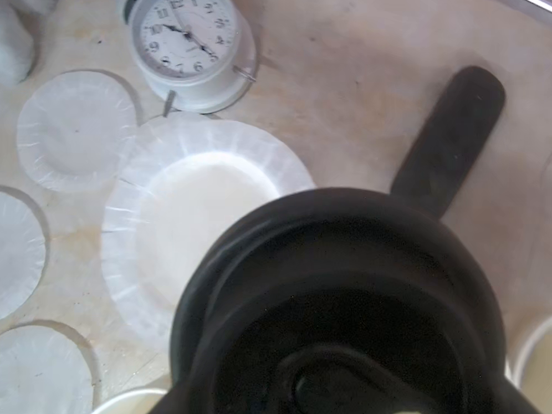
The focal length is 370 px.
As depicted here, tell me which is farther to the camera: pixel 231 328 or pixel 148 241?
pixel 148 241

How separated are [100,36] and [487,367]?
464mm

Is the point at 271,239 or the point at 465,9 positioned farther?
the point at 465,9

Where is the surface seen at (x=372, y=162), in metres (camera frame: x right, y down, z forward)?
(0.102, -0.044, 0.374)

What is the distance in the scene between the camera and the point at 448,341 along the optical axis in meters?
0.081

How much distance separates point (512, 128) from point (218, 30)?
0.314 metres

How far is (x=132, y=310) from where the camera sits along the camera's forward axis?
0.207m

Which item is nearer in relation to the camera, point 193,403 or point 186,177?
point 193,403

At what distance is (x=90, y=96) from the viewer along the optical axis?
417mm

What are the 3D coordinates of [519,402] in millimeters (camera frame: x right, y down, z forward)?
(53, 40, 74)

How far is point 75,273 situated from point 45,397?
0.106 metres

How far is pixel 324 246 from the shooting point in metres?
0.089

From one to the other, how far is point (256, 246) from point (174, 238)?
0.425ft

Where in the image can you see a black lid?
(333,272)

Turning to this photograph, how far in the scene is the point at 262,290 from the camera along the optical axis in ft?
0.274

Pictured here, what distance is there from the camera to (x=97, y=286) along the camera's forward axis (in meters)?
0.397

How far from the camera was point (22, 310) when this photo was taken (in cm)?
40.4

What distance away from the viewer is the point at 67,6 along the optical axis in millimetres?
436
